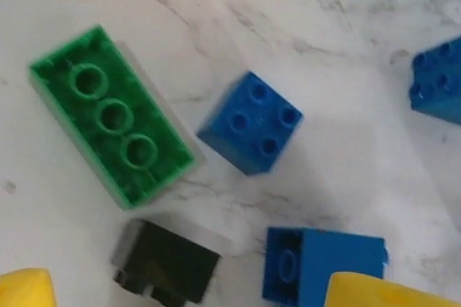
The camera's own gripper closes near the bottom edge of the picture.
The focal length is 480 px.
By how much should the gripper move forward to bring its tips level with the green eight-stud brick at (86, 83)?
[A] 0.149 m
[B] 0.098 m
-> B
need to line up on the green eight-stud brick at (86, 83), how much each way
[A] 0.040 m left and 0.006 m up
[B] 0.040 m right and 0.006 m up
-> A
